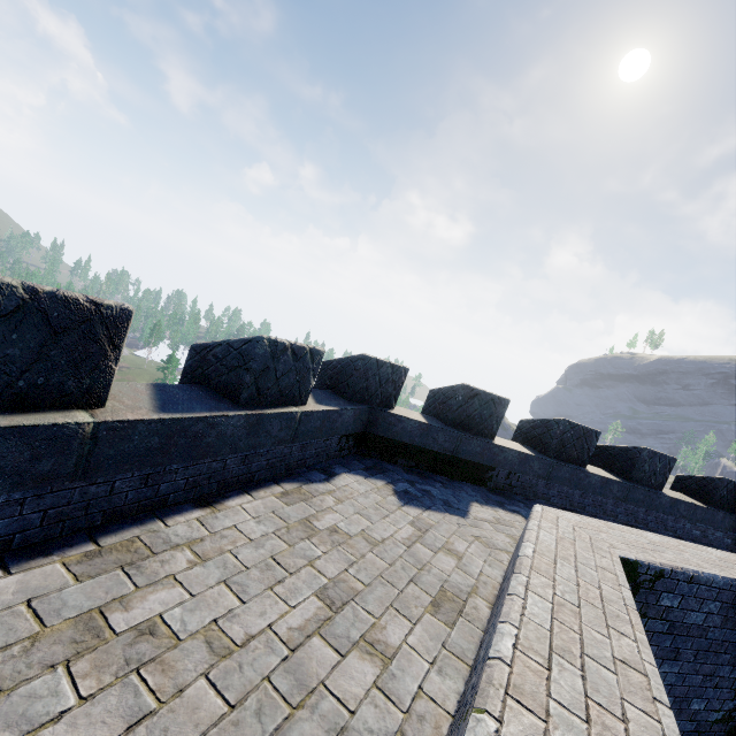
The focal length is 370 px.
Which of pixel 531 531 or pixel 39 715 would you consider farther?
pixel 531 531

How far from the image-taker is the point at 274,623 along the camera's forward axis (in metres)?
2.96

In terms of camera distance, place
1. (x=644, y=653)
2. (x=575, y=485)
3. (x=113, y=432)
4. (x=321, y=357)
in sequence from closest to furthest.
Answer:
(x=644, y=653), (x=113, y=432), (x=321, y=357), (x=575, y=485)

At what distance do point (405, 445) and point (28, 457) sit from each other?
20.3 ft

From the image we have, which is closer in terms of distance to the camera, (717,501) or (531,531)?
(531,531)

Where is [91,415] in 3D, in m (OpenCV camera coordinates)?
(-2.24, 0.39, 2.98)

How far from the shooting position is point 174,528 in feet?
11.8

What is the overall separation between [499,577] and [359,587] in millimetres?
2199

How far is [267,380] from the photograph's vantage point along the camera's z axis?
475 centimetres

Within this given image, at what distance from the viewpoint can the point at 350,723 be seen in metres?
2.42

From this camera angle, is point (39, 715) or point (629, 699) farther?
point (629, 699)

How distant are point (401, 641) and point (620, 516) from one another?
9.36m

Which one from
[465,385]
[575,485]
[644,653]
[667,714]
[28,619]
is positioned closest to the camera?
[667,714]

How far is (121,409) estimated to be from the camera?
326 cm

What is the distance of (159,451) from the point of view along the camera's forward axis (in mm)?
3514

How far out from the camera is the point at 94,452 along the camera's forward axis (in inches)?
118

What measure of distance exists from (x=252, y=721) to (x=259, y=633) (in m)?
0.65

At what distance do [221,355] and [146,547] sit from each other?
7.47 feet

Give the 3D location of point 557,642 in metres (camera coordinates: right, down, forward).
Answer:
(1.20, 1.74, 2.33)

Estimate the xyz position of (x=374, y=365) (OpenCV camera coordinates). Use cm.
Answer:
(12, -6, 725)

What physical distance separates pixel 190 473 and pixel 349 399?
3.56m

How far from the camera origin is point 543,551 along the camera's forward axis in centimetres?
361

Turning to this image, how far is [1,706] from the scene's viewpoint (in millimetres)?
1896
